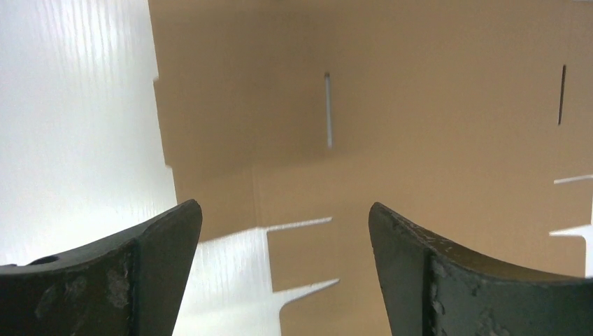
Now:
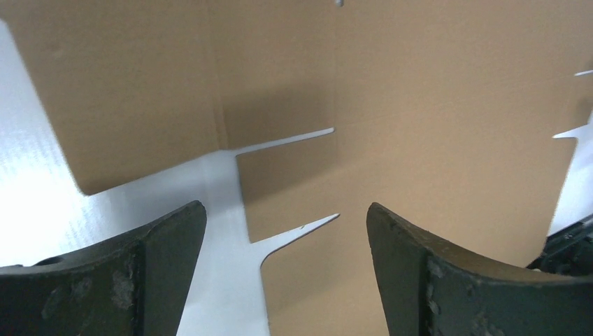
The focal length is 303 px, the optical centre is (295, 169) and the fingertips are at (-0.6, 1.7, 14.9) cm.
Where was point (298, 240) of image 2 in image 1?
[308, 295]
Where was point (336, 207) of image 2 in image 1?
[337, 274]
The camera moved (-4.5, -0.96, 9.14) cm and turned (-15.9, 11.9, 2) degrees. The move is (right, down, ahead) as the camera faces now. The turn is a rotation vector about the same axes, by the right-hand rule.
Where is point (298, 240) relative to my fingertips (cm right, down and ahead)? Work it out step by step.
Same point in image 1: (308, 295)
Lens distortion: small
Without the rotation = (308, 295) rotated by (15.9, -11.9, -2) degrees = (248, 206)
Shift in x = 248 − 298 = -50 px
Pixels from centre = 248 − 295 = -47 px
Depth = (focal length × move right − pixels from centre × move ahead) ÷ shift = (303 × (-4.5) − (-47) × 9.14) ÷ (-50) = (-1363.5 − (-429.58)) ÷ (-50) = -933.92 ÷ (-50) = 18.7 cm
Right of the camera = (x − centre x) × depth ÷ focal length = (298 − 295) × 18.7 ÷ 303 = 0.2 cm
Down from the camera = (y − centre y) × depth ÷ focal length = (240 − 169) × 18.7 ÷ 303 = 4.4 cm
From the fingertips = (right, down, depth) − fingertips = (0.2, 4.4, 18.7) − (-0.6, 1.7, 14.9) = (0.8, 2.7, 3.8) cm
Between the fingers? no
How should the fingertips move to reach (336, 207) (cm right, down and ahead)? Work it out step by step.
Same point in image 1: (337, 274)
Lens distortion: small
Without the rotation = (337, 274) rotated by (15.9, -11.9, -2) degrees = (275, 185)
Shift in x = 275 − 336 = -61 px
Pixels from centre = 275 − 295 = -20 px
Depth = (focal length × move right − pixels from centre × move ahead) ÷ shift = (303 × (-4.5) − (-20) × 9.14) ÷ (-61) = (-1363.5 − (-182.8)) ÷ (-61) = -1180.7 ÷ (-61) = 19.4 cm
Right of the camera = (x − centre x) × depth ÷ focal length = (336 − 295) × 19.4 ÷ 303 = 2.6 cm
Down from the camera = (y − centre y) × depth ÷ focal length = (207 − 169) × 19.4 ÷ 303 = 2.4 cm
From the fingertips = (right, down, depth) − fingertips = (2.6, 2.4, 19.4) − (-0.6, 1.7, 14.9) = (3.2, 0.7, 4.5) cm
Between the fingers? no
